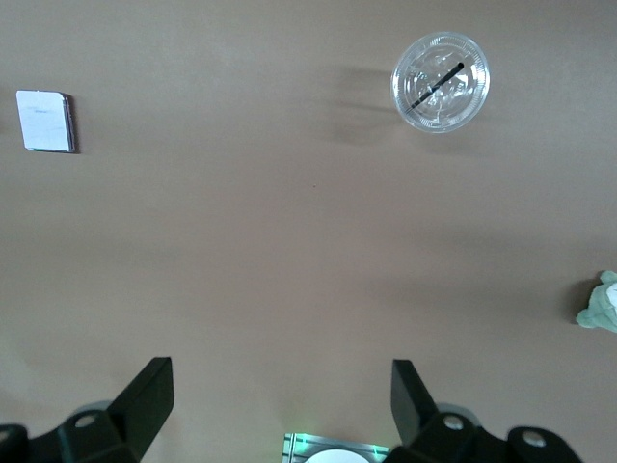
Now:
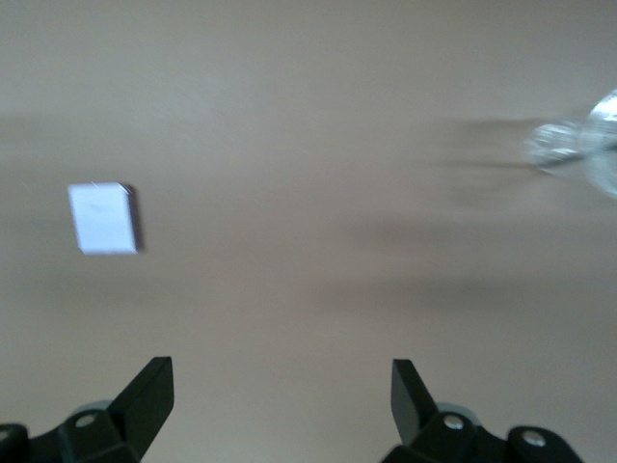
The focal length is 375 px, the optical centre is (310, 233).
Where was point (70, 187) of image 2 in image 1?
[18, 93]
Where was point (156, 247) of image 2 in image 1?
[90, 151]
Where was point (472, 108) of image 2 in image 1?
[349, 56]
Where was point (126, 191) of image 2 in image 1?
[64, 99]
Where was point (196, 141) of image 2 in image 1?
[124, 63]
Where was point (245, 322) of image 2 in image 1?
[161, 222]
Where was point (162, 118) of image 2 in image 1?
[97, 40]
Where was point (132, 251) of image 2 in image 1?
[69, 152]
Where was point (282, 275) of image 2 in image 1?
[192, 184]
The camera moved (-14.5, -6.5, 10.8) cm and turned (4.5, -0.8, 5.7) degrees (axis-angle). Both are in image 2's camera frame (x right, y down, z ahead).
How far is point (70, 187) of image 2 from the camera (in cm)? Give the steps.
In image 1: (18, 93)
Lens distortion: small
With the camera's turn undone = (18, 93) rotated by (-4.5, 0.8, -5.7) degrees = (22, 155)
Shift in x = 22 - 70 = -48 px
Pixels from centre = 22 - 310 = -288 px
Depth = (focal length * move right - pixels from centre * move ahead) / shift = (375 * (-14.5) - (-288) * 10.8) / (-48) = (-5437.5 - (-3110.4)) / (-48) = -2327.1 / (-48) = 48.5 cm
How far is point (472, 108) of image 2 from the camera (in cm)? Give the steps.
In image 1: (349, 56)
Lens distortion: small
With the camera's turn undone = (349, 56) rotated by (-4.5, 0.8, -5.7) degrees = (337, 87)
Shift in x = 337 - 472 = -135 px
Pixels from centre = 337 - 310 = 27 px
Depth = (focal length * move right - pixels from centre * move ahead) / shift = (375 * (-14.5) - 27 * 10.8) / (-135) = (-5437.5 - 291.6) / (-135) = -5729.1 / (-135) = 42.4 cm
